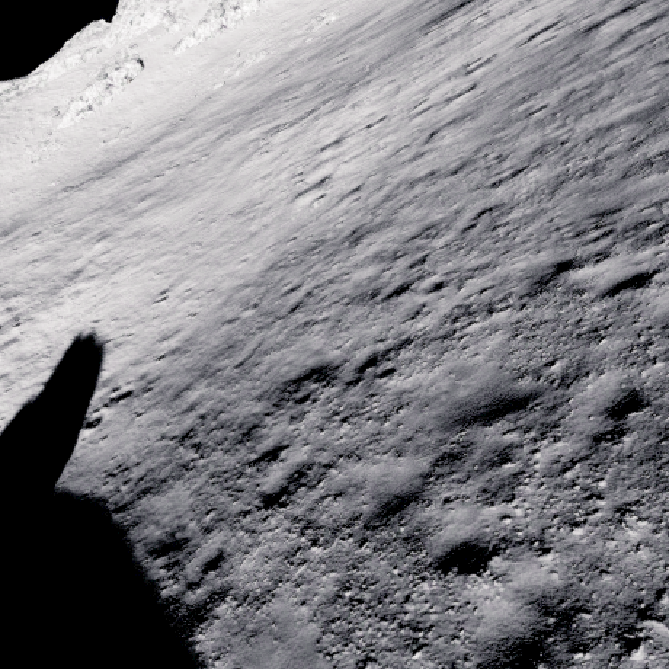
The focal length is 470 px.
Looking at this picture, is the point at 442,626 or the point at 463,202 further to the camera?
the point at 463,202

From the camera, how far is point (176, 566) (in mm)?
7427

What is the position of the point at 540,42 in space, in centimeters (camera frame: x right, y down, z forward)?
(619, -885, 1498)

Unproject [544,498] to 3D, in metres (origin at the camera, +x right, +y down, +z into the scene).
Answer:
(2.15, 1.70, 4.96)

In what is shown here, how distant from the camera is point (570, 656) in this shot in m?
3.85

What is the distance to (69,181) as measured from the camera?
1694 inches

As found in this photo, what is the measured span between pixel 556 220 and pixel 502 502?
5337 mm

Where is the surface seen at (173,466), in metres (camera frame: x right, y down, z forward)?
(-3.55, 2.90, 9.90)

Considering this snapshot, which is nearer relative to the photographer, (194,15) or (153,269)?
(153,269)

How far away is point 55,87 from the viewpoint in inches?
2274

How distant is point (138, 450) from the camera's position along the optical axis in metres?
11.4

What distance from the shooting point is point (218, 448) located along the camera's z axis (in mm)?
9382

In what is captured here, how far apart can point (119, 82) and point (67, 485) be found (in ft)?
181

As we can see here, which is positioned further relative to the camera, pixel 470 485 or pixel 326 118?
pixel 326 118

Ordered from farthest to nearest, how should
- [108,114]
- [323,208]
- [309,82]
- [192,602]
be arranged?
[108,114] > [309,82] > [323,208] > [192,602]

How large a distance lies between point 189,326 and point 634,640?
1413cm

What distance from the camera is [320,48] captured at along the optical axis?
39.9 metres

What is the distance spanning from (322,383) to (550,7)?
15922mm

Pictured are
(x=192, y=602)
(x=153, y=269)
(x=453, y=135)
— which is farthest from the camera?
(x=153, y=269)

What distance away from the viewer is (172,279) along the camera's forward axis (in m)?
19.2

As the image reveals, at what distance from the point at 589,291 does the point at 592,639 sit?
14.6 ft

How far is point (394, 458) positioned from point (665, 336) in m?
3.49

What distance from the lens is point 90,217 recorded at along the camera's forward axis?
30.5 meters
